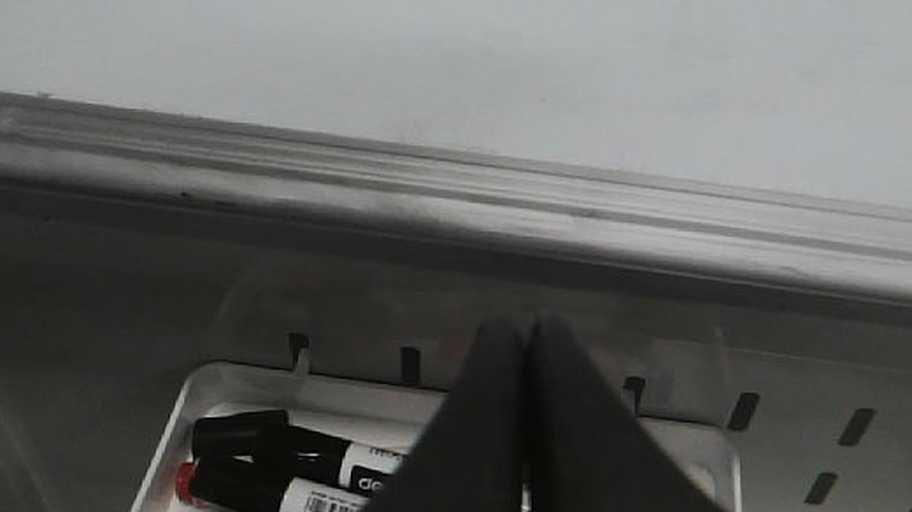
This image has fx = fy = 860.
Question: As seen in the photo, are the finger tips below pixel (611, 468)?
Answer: No.

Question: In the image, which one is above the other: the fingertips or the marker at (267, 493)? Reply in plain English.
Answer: The fingertips appear above the marker at (267, 493) in the image.

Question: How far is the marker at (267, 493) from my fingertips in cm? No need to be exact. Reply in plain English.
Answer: Distance is 20 cm.

